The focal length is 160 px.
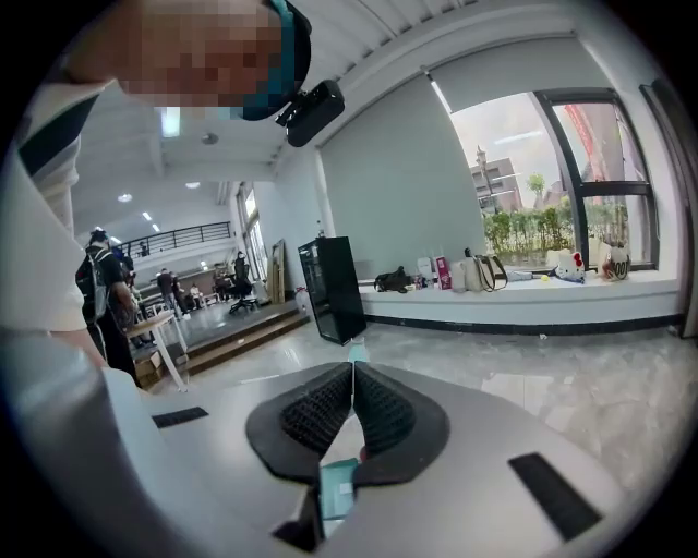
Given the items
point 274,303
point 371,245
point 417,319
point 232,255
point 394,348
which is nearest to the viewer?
point 394,348

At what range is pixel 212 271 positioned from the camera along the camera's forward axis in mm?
5630

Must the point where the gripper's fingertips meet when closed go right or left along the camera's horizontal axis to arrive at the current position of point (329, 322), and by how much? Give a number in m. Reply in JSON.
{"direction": "left", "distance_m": 0.222}

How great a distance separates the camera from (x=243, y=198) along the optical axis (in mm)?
5186

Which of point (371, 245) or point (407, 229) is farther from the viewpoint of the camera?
point (371, 245)

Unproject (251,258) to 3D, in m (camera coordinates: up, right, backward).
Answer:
(0.809, -3.856, -5.667)

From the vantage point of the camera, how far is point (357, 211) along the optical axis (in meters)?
1.914

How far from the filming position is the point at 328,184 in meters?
2.098

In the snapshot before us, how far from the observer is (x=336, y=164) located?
191.7 centimetres

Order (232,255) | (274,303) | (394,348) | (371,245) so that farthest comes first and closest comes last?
1. (232,255)
2. (274,303)
3. (371,245)
4. (394,348)

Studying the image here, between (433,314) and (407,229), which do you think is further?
(407,229)

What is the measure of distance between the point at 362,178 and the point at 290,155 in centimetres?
144.6

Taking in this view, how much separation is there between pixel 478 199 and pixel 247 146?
10.135 ft

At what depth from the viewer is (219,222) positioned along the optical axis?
19.200 ft

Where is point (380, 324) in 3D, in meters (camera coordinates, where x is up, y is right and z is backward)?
(-0.514, 0.314, -1.868)

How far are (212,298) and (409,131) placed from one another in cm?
775.7

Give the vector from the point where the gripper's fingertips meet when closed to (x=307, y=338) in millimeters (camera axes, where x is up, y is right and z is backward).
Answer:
(-662, -556, -1814)

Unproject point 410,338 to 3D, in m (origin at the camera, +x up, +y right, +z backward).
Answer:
(-0.533, 0.525, -1.417)

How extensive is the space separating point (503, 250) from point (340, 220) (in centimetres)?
185.7

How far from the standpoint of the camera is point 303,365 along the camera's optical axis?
1.372m

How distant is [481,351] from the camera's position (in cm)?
95.3

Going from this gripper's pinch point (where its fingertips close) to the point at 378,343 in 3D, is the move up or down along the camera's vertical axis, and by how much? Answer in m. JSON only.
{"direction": "down", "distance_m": 0.541}

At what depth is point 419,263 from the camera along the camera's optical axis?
1.540 m

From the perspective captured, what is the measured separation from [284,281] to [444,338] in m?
2.956

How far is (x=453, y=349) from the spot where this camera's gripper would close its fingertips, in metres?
1.339

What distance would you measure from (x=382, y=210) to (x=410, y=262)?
2.073ft

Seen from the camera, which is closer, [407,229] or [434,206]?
[434,206]
